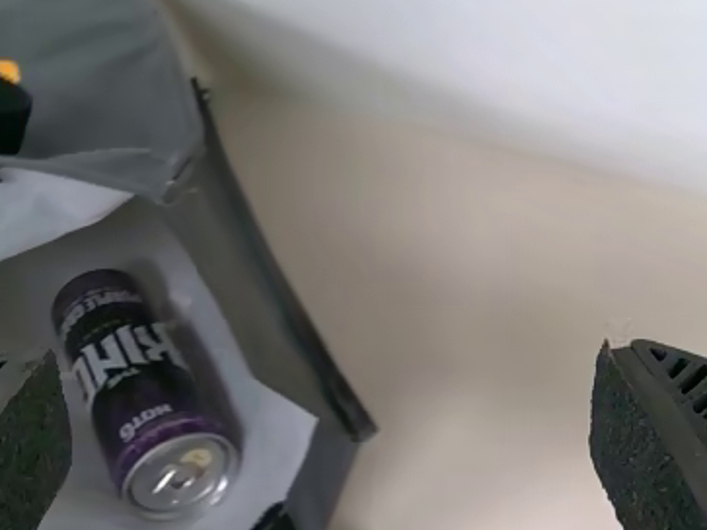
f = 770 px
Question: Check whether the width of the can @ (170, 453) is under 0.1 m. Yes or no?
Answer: Yes

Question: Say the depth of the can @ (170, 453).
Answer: Approximately 34.6 cm

